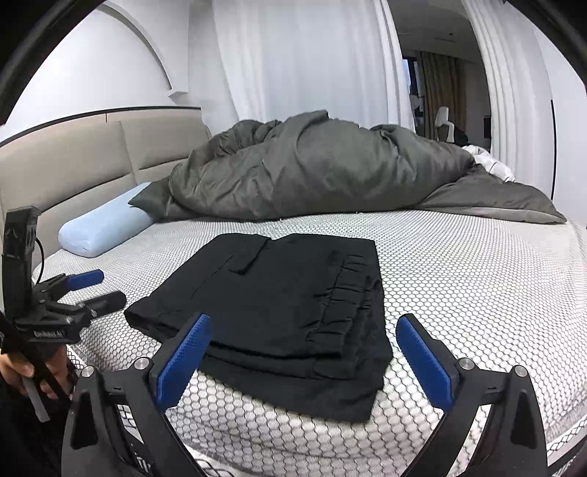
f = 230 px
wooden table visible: no
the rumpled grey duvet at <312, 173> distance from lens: 57 centimeters
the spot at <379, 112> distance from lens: 148 centimeters
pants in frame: yes
